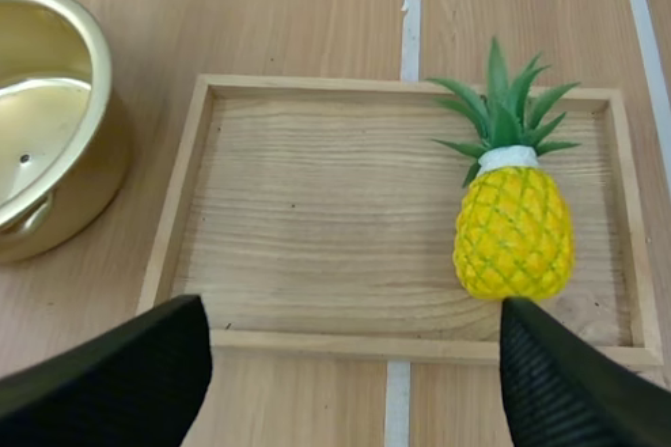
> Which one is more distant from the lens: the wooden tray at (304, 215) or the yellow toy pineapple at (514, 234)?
The wooden tray is deeper.
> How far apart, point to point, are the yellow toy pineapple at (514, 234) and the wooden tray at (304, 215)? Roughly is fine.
Just about 12 cm.
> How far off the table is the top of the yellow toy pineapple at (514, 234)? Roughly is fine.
It reaches 7 cm.
